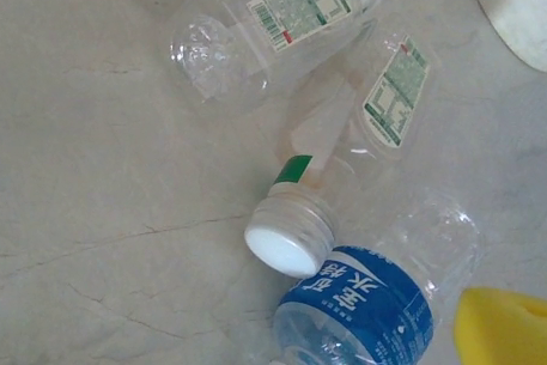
If this photo were printed and then turned round through a half circle, which side would the blue-label bottle located at (365, 327) be on, right or left?
[a] left
[b] right
[a]

From the point of view of a person staring straight into this camera, is the blue-label bottle located at (365, 327) toward their right or left?
[a] left
[b] right
[a]

